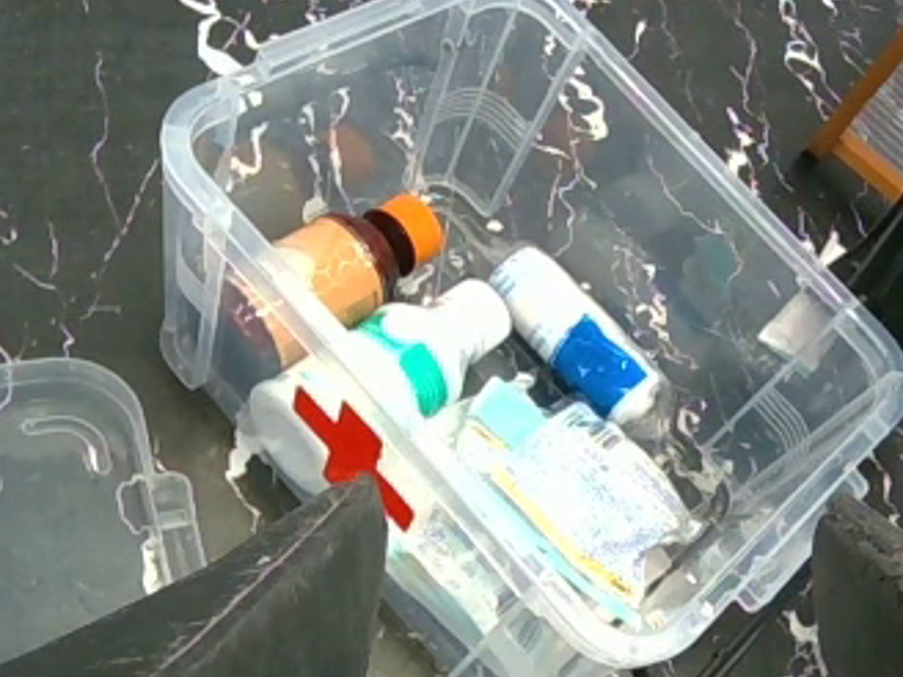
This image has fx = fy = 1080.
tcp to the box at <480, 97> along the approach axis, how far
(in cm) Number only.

28.2

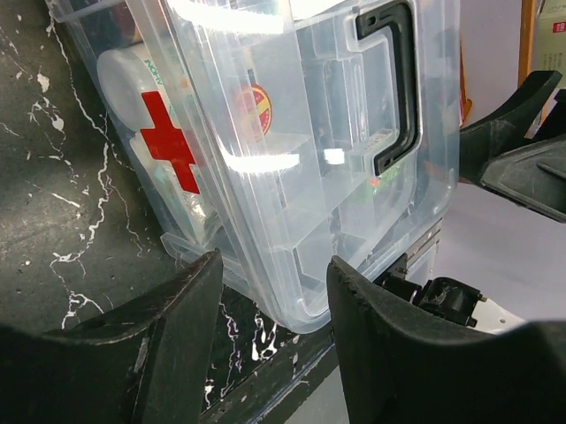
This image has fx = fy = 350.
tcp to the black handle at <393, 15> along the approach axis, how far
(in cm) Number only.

9.1

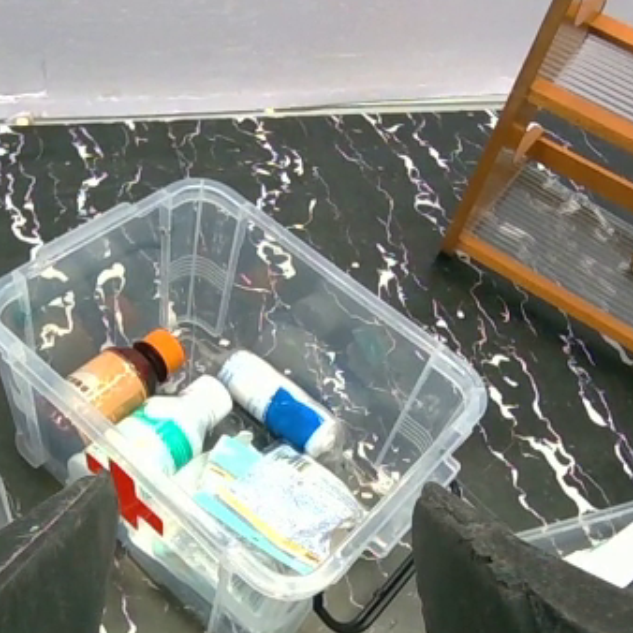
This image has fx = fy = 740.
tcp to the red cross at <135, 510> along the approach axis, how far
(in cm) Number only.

11.8

